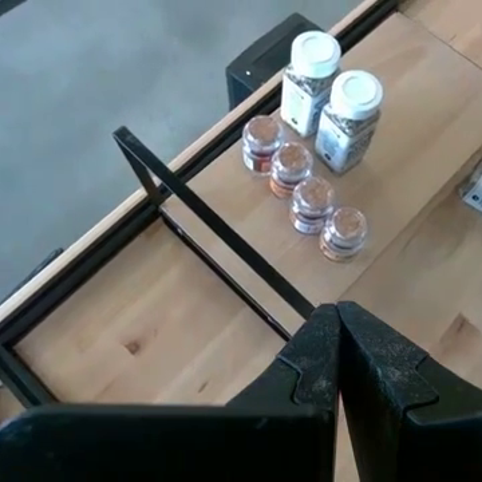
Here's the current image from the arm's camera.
To centre the white-capped spice jar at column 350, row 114 in the photo, should the white-capped spice jar be slid right or left, as seen from the camera?
[a] left
[b] right
Answer:
a
For a person standing where the camera is and facing the same way, which hand, right or left, is nearer to the white-capped spice jar?
[a] left
[b] right
Answer:
b
